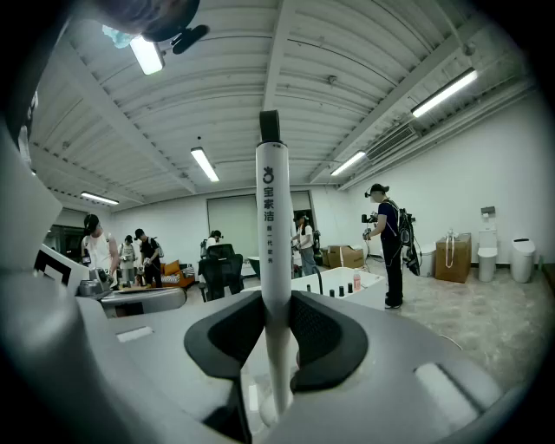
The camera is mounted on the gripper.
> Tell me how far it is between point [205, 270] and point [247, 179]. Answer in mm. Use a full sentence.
The straight-line distance between point [205, 270] and point [247, 179] is 2953 mm.
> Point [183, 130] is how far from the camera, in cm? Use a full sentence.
Point [183, 130] has a depth from the camera of 143.9 cm.
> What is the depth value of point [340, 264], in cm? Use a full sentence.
The camera is separated from point [340, 264] by 292.1 cm.
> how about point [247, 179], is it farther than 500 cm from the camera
no
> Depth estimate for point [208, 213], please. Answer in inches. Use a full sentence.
The distance between the lens and point [208, 213] is 145.5 in.
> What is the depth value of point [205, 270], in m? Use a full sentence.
Point [205, 270] appears at a camera distance of 1.304 m.
